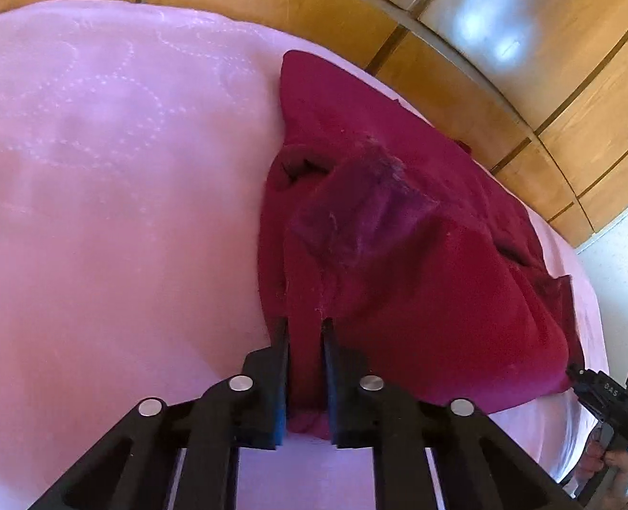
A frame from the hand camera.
**Which is nearer in depth, the spot at <513, 51> or the spot at <236, 161>?
(A) the spot at <236, 161>
(B) the spot at <513, 51>**
(A)

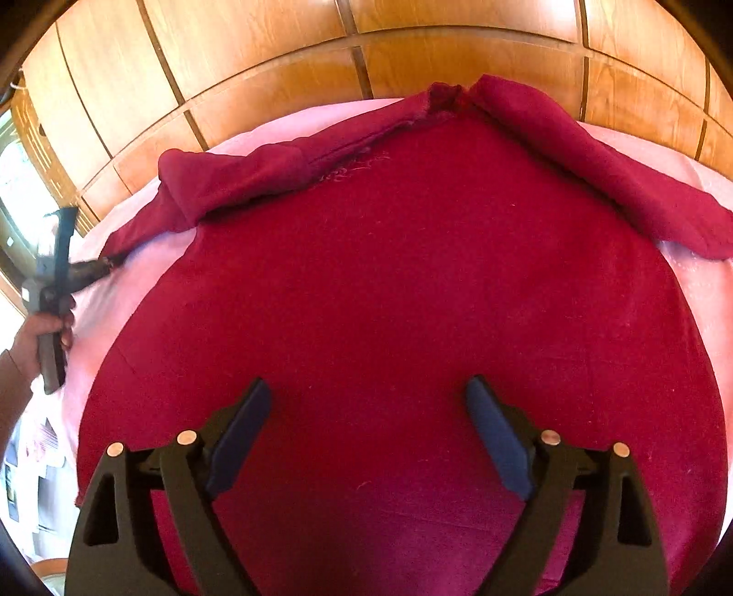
**Which is nearer in depth, the spot at <393, 324> or the spot at <345, 147>?
(A) the spot at <345, 147>
(B) the spot at <393, 324>**
(B)

